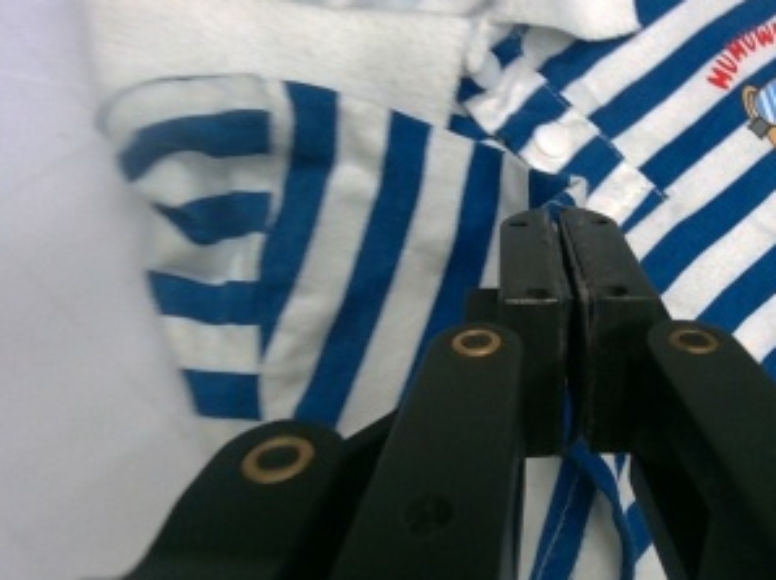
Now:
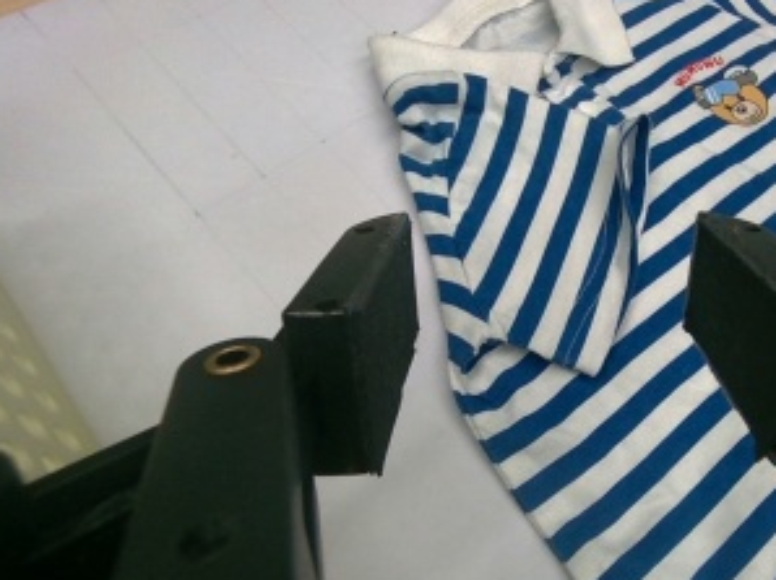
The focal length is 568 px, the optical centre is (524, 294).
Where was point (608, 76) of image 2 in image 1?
[590, 62]
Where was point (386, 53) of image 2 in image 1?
[104, 10]
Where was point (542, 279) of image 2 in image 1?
hidden
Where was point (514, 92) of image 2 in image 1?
[400, 120]
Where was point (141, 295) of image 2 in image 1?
out of view
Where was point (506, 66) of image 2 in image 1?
[388, 50]
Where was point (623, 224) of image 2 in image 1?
hidden
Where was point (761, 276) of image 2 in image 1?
on the gripper
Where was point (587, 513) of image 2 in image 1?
out of view
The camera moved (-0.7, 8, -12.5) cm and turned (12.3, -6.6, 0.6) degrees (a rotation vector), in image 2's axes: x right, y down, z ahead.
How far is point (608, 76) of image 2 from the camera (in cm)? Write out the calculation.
Match in image 1: (590, 62)
Lens distortion: small
Corrected for the turn = (590, 62) rotated by (-12.3, 6.6, -0.6) degrees = (650, 191)
Shift in y = 191 − 76 = 115 px
Pixels from centre = 191 − 294 = -103 px
Depth = (focal length × move down − pixels from centre × move ahead) / shift = (568 × 8 − (-103) × (-12.5)) / 115 = (4544 − 1287.5) / 115 = 3256.5 / 115 = 28.3 cm
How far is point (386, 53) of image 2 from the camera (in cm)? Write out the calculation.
Match in image 1: (104, 10)
Lens distortion: small
Corrected for the turn = (104, 10) rotated by (-12.3, 6.6, -0.6) degrees = (221, 167)
Shift in x = 221 − 386 = -165 px
Pixels from centre = 221 − 524 = -303 px
Depth = (focal length × move right − pixels from centre × move ahead) / shift = (568 × (-0.7) − (-303) × (-12.5)) / (-165) = (-397.6 − 3787.5) / (-165) = -4185.1 / (-165) = 25.4 cm
